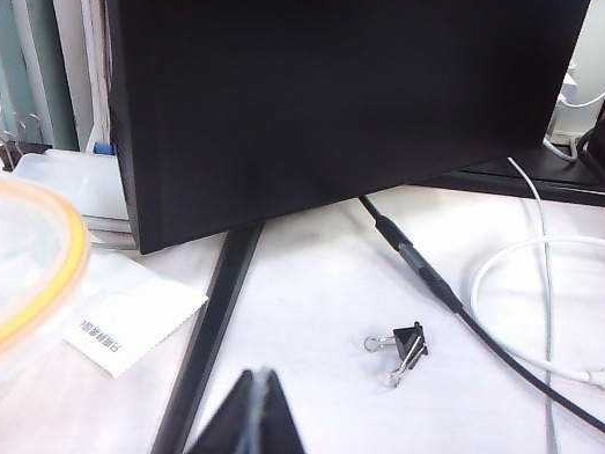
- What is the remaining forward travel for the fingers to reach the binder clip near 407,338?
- ~154 millimetres.
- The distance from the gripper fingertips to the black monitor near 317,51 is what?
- ~231 millimetres.
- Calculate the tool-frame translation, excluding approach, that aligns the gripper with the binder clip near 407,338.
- 62 millimetres right, 147 millimetres down.
